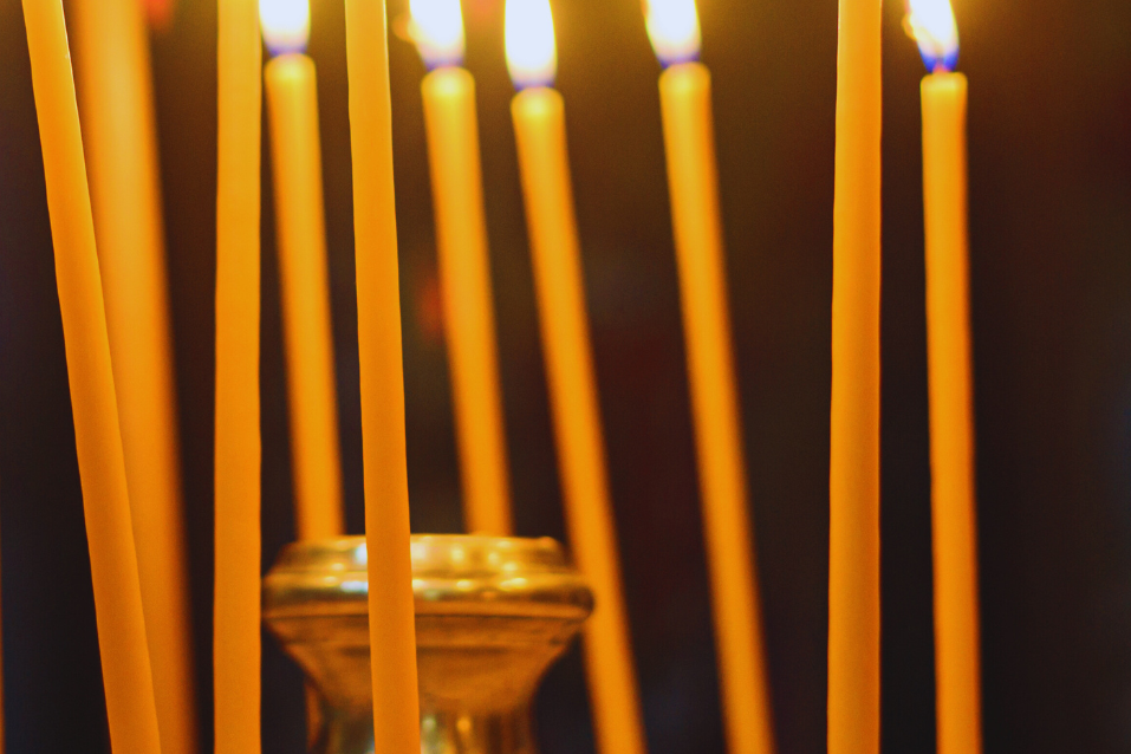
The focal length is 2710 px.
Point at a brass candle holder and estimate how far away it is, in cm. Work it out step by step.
Location: (454, 641)
Edges: (288, 649), (570, 641)
Apparent span = √((570 - 288)² + (649 - 641)²) = 282 px
Real span ≈ 4.2 cm
Depth = focal length × real span / apparent span = 2710 × 4.2 / 282 = 40.4 cm
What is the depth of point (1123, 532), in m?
0.564
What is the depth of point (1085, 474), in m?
0.570
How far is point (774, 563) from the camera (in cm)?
59.5
